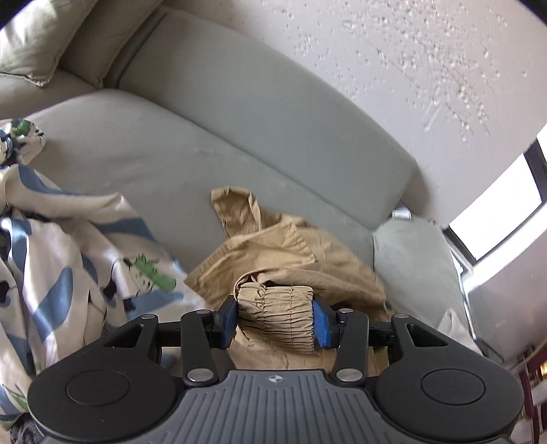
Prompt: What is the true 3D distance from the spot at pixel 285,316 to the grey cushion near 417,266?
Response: 55.2 cm

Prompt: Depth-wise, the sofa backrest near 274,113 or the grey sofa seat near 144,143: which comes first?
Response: the grey sofa seat

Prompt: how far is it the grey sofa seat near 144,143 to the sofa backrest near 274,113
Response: 32.2 cm

